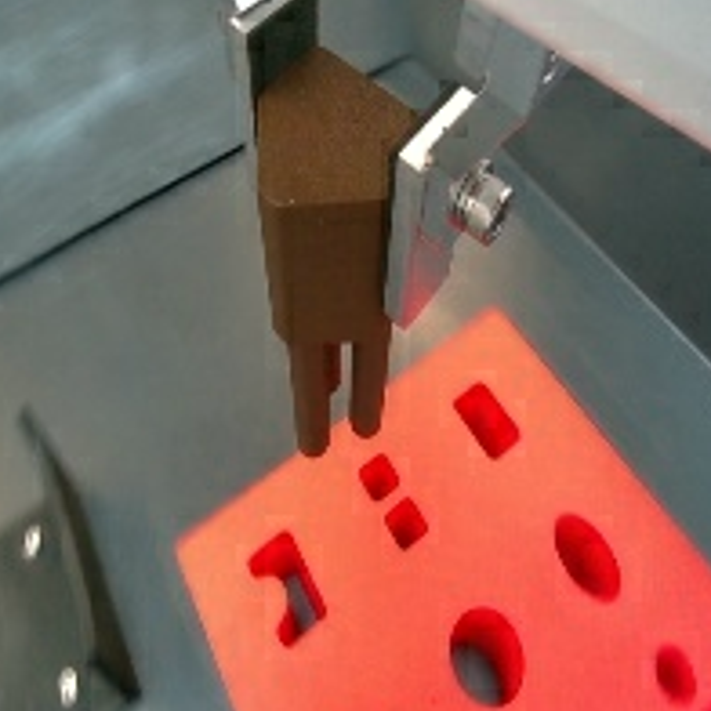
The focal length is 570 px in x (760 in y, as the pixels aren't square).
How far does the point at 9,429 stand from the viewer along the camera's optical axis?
0.387 meters

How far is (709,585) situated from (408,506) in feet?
0.502

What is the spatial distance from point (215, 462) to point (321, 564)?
114 mm

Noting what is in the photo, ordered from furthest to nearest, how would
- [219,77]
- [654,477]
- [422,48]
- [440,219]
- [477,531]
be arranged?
[422,48]
[219,77]
[654,477]
[477,531]
[440,219]

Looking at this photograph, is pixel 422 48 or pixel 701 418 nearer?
pixel 701 418

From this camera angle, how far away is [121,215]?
48.3 cm

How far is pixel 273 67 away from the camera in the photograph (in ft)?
0.442

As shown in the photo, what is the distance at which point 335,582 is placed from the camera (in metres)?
0.296

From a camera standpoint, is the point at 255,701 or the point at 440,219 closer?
the point at 440,219

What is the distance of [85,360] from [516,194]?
370 mm

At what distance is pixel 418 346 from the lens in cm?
42.5

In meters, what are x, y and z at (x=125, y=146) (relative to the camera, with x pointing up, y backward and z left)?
(0.137, -0.478, 0.201)

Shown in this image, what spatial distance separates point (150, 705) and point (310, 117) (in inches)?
11.19

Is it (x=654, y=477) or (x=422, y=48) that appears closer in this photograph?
(x=654, y=477)

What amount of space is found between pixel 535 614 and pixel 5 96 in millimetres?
479

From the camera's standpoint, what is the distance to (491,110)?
10.7cm

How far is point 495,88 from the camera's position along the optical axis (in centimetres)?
10.5

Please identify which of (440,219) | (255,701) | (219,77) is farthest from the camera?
(219,77)

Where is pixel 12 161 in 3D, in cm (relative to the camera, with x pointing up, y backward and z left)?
(12.0, -44.2, 28.3)

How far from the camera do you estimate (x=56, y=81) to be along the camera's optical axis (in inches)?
17.84

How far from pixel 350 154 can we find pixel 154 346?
0.335 meters

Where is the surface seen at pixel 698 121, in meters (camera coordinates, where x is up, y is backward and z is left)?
(0.020, -0.067, -0.039)

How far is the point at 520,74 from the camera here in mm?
99
